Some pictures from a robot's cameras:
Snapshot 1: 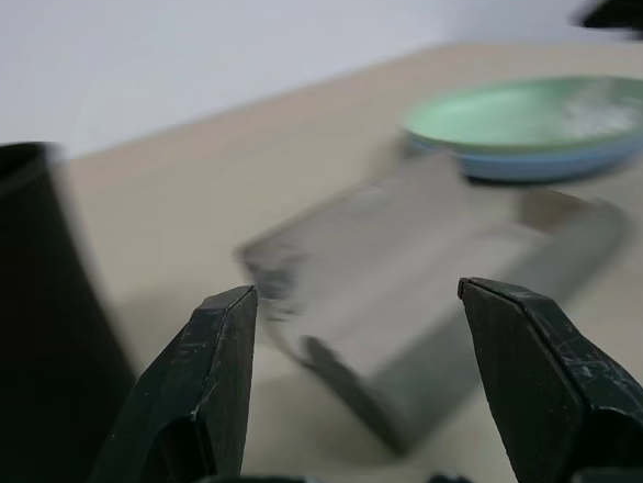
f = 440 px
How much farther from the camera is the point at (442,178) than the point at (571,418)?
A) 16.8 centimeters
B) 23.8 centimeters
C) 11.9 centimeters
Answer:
A) 16.8 centimeters
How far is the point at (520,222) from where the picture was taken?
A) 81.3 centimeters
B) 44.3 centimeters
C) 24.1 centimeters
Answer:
C) 24.1 centimeters
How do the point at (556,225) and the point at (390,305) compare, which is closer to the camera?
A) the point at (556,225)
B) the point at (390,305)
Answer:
B) the point at (390,305)
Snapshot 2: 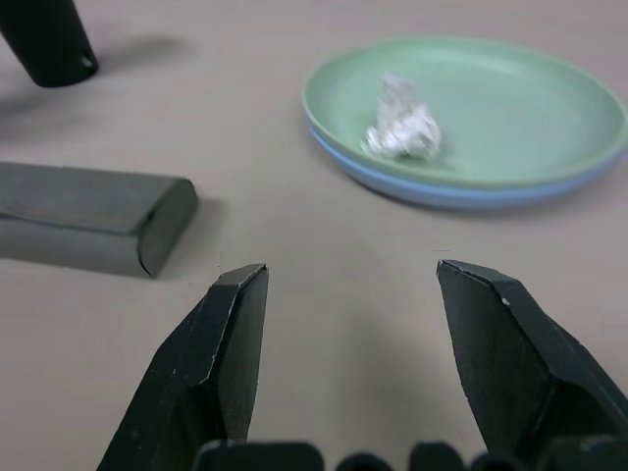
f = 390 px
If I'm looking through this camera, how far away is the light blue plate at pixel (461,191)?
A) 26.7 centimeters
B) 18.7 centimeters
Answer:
B) 18.7 centimeters
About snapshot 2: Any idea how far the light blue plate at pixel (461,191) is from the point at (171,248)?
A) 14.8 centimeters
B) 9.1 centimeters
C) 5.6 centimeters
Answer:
A) 14.8 centimeters
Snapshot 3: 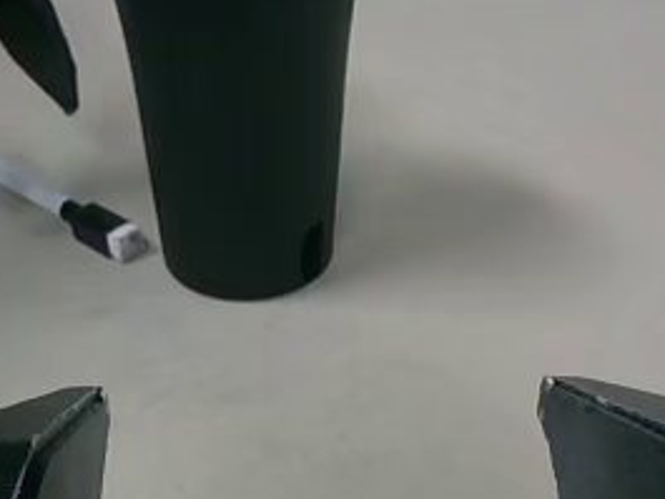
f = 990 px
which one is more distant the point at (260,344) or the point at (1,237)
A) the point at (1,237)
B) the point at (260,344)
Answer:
A) the point at (1,237)
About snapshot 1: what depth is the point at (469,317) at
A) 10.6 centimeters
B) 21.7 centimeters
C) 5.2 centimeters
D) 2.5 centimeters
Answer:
A) 10.6 centimeters
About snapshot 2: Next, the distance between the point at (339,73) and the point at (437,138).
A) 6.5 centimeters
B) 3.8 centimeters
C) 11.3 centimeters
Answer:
C) 11.3 centimeters
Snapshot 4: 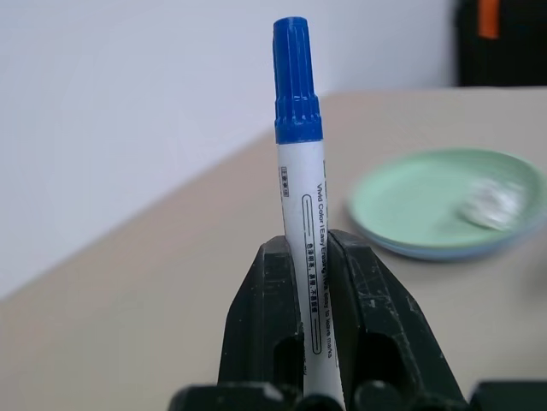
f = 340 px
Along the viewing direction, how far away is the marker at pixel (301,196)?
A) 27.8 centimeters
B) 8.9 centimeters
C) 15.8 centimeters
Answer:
B) 8.9 centimeters
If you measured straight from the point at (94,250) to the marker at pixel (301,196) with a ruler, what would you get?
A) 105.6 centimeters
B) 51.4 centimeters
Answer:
B) 51.4 centimeters
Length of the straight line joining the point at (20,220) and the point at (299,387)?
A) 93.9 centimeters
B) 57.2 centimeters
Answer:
B) 57.2 centimeters
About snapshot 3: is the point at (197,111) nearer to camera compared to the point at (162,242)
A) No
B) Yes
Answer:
B) Yes
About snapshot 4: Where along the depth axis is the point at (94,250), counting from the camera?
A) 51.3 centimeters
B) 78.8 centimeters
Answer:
A) 51.3 centimeters
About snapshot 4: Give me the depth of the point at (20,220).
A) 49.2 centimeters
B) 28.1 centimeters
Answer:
A) 49.2 centimeters
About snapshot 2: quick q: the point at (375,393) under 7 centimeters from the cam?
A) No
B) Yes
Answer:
A) No
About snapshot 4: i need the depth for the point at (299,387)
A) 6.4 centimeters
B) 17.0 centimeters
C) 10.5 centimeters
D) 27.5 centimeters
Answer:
A) 6.4 centimeters
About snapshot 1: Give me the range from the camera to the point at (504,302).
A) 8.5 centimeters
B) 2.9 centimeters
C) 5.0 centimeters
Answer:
A) 8.5 centimeters
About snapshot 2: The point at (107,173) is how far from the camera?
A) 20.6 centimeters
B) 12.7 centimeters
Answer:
A) 20.6 centimeters
